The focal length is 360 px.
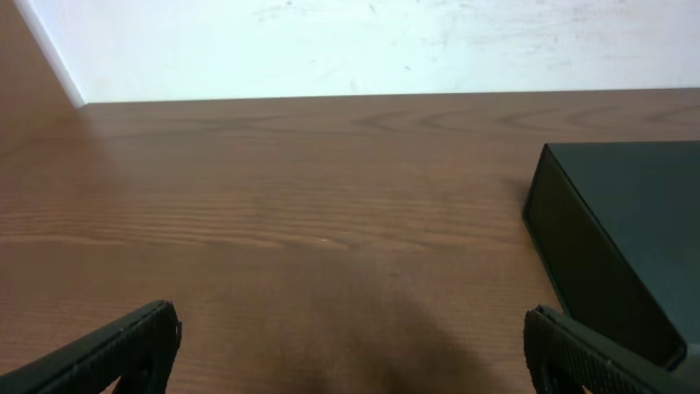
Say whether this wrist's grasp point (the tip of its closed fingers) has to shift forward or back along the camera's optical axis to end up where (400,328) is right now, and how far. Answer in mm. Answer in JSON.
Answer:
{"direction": "forward", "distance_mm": 167}

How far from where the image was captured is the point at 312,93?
0.609m

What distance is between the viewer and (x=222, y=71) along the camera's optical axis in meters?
0.597

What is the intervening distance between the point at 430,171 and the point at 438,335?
0.687 feet

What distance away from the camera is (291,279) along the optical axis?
304mm

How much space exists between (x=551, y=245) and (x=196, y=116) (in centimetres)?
53.7

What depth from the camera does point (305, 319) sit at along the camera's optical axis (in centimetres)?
27.3

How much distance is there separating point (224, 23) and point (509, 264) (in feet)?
1.718

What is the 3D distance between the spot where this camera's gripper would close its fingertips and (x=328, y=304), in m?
0.194

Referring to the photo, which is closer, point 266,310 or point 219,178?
point 266,310

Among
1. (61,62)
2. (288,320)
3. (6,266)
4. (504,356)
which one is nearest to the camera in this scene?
(504,356)

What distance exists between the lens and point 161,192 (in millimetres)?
416

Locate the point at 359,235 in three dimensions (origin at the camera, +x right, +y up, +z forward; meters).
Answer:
(0.007, -0.036, 0.341)

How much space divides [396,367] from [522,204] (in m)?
0.220

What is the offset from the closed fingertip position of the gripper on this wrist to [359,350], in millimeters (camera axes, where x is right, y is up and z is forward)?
(6, -74, 155)

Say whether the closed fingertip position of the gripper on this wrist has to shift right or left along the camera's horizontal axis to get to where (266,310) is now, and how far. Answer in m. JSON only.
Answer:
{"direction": "left", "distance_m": 0.067}

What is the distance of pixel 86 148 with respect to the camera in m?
0.513

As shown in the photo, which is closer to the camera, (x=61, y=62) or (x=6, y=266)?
(x=6, y=266)

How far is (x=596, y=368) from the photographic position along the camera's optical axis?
68mm

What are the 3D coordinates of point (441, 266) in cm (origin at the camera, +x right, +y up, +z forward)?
(7.7, -5.9, 30.6)

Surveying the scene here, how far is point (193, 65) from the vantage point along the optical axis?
0.592 metres

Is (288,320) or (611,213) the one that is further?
(288,320)

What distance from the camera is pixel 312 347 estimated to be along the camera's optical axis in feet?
0.833

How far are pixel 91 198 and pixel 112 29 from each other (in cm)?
31.9

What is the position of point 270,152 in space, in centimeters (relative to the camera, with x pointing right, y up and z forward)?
(-10.8, 6.0, 47.2)

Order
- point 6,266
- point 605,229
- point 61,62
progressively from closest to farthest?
1. point 605,229
2. point 6,266
3. point 61,62

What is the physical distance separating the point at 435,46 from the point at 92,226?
511mm
